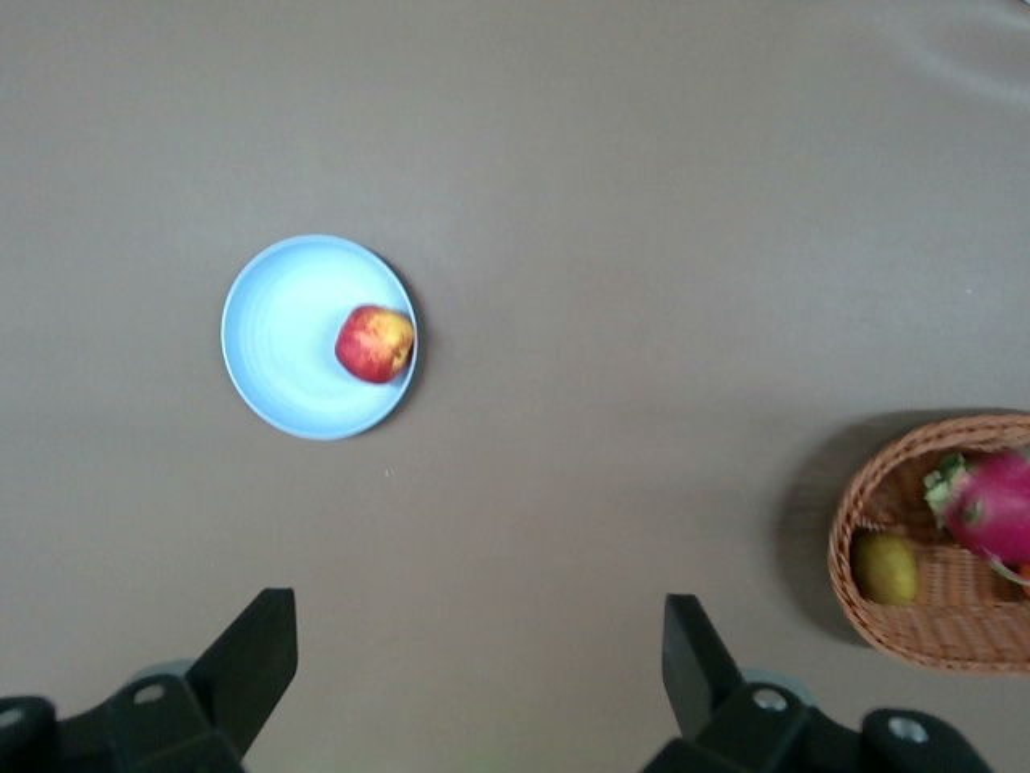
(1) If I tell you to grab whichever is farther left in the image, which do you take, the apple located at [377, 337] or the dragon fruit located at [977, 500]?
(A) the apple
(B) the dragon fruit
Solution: (A) the apple
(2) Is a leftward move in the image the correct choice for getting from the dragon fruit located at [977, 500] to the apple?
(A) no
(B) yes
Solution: (B) yes
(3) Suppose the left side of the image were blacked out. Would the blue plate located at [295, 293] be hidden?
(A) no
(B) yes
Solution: (B) yes
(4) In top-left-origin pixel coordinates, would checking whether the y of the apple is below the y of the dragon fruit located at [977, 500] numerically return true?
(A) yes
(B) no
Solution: (A) yes
